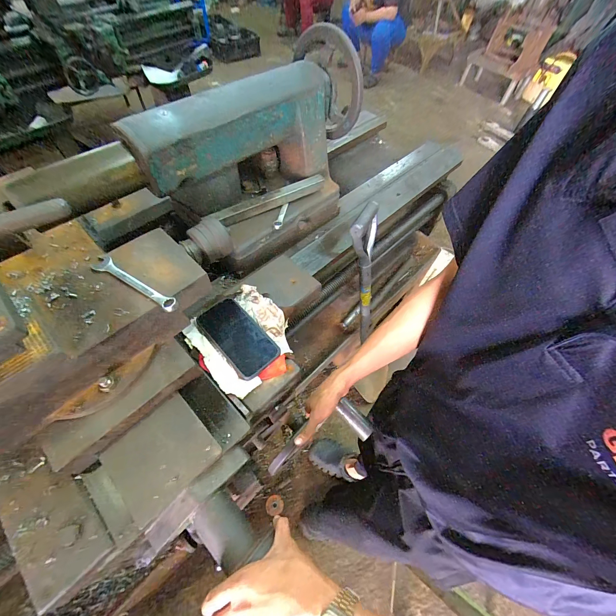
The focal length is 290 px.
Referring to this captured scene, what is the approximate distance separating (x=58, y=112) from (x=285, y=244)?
7.992ft

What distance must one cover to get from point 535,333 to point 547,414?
0.07 meters

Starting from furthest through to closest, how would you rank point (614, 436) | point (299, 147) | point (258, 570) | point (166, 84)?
point (166, 84)
point (299, 147)
point (258, 570)
point (614, 436)

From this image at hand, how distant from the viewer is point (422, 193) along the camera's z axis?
92.7cm

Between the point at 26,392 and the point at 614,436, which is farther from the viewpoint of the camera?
the point at 26,392

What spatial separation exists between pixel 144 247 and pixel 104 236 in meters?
0.34

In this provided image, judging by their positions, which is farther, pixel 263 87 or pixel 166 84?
pixel 166 84

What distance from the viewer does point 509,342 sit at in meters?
0.27

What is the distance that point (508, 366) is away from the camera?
0.888 feet

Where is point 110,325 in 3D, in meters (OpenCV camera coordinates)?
(-0.259, 0.022, 0.379)

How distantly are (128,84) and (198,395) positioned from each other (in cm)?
245.2

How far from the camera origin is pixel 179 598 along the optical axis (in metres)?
0.95

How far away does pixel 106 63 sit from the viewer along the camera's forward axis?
5.450 ft

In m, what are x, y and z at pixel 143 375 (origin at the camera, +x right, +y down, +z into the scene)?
(-0.248, 0.101, 0.434)

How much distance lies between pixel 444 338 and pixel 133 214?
2.404 feet

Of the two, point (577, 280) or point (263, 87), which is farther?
point (263, 87)

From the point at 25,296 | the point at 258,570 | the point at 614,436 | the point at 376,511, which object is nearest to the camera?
the point at 614,436

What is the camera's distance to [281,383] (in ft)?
1.64

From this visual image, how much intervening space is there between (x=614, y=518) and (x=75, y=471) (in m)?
0.58

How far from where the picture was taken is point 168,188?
1.666 ft

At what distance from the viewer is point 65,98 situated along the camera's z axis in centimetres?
185.8

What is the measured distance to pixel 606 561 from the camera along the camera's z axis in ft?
0.63

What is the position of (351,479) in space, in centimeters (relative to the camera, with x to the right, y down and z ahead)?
(16.8, 66.1, 111.2)
